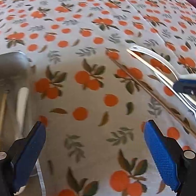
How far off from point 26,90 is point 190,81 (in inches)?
9.90

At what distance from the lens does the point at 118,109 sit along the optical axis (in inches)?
8.99

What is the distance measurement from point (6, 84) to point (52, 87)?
82 mm

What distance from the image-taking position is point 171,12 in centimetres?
40.7

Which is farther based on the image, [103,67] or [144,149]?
[103,67]

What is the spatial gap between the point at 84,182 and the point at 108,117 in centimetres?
9.3

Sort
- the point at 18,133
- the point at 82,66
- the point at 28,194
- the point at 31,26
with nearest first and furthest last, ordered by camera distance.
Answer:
the point at 28,194, the point at 18,133, the point at 82,66, the point at 31,26

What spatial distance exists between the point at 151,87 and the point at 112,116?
0.083m

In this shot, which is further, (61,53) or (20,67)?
(61,53)

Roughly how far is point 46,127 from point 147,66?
7.78 inches

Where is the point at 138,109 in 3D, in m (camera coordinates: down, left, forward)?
(0.018, -0.060, 0.229)

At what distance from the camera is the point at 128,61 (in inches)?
10.98

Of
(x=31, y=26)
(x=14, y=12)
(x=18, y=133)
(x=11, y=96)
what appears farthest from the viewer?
(x=14, y=12)

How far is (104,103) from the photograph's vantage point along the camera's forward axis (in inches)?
9.14

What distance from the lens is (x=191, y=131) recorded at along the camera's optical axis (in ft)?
0.698

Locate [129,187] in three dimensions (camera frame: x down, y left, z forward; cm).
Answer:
(11.1, -3.8, 17.2)

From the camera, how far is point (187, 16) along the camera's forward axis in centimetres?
41.0

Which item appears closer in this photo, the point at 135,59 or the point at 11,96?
the point at 11,96

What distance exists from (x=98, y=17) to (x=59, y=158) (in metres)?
0.322

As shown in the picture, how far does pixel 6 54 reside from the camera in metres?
0.203

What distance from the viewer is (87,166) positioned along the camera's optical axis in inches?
7.26

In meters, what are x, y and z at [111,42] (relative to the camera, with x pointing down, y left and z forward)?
(-0.111, -0.027, 0.305)

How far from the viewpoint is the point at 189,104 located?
23.1 centimetres
